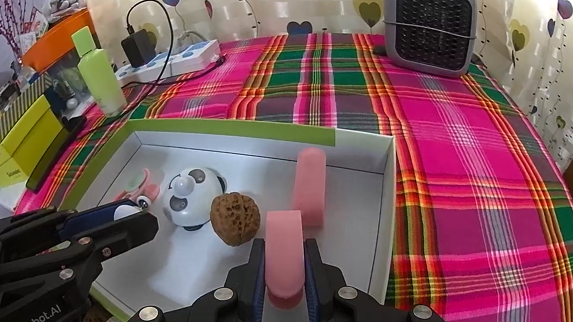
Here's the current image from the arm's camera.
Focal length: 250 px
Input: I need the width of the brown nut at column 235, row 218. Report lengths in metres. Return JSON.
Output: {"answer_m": 0.028}
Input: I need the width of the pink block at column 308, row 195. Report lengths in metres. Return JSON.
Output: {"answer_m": 0.018}
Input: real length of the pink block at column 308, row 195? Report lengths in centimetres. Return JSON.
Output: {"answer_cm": 4.9}
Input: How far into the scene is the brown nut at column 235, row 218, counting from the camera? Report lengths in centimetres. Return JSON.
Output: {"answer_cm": 13.3}
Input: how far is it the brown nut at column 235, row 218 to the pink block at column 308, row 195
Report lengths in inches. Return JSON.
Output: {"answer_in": 1.7}
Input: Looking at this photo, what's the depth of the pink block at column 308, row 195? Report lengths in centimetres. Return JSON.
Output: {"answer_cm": 13.7}
